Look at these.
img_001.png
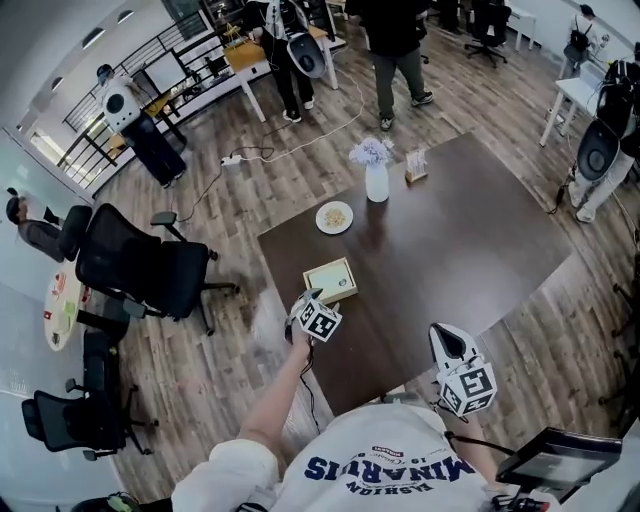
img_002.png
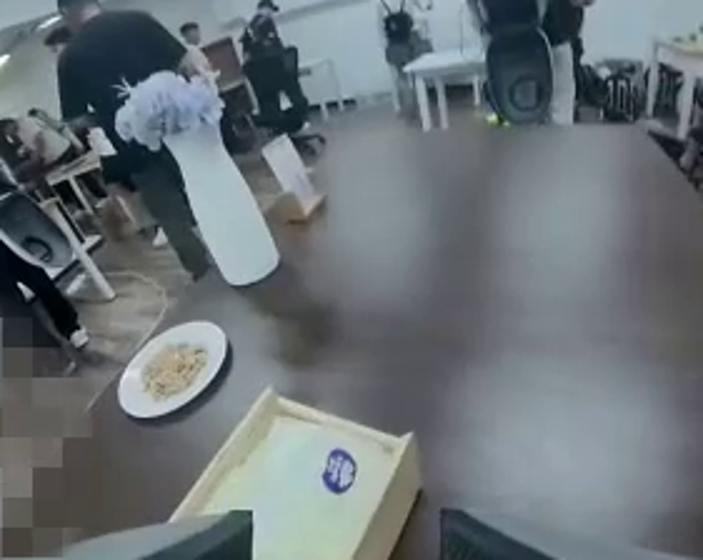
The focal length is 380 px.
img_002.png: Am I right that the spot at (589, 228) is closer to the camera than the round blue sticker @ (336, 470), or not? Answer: No
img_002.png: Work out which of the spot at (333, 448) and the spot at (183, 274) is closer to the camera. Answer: spot at (333, 448)
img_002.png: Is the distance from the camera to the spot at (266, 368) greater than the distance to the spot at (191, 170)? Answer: No
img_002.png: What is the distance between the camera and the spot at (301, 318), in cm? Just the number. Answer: 47.4
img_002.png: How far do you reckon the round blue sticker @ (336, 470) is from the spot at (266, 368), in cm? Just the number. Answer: 22.3
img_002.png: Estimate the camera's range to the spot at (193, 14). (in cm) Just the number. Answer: 457.8
